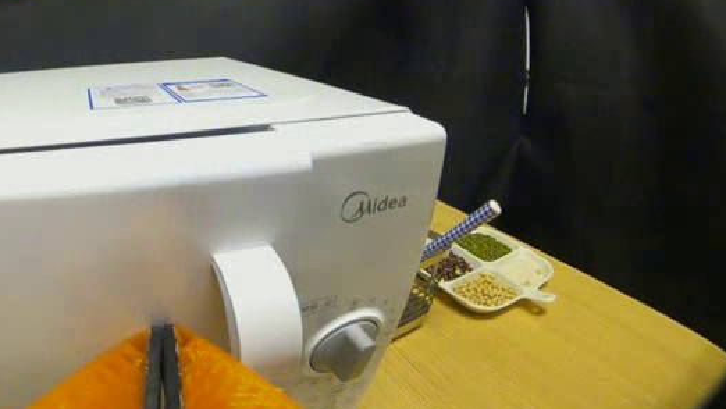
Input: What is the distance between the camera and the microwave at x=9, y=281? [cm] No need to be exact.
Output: 10 cm
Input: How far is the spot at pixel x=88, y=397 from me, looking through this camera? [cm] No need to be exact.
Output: 9 cm
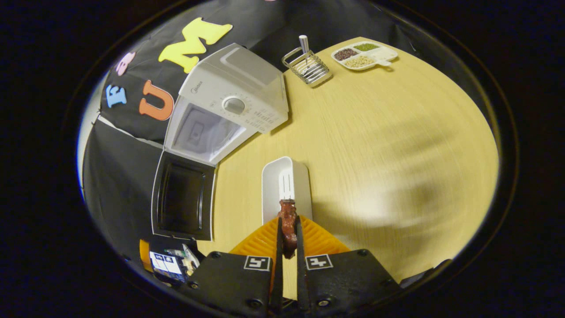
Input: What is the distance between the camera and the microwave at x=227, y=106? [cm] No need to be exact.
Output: 24 cm
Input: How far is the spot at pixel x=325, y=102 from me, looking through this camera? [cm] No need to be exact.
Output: 27 cm
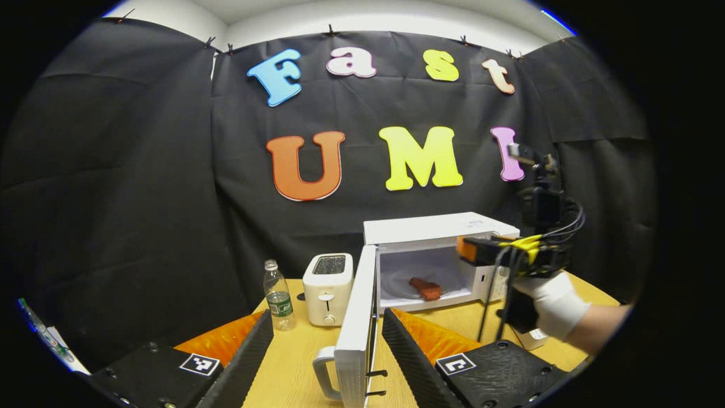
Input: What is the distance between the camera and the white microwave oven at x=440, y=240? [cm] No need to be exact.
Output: 47 cm
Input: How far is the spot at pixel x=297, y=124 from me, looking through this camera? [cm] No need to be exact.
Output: 80 cm
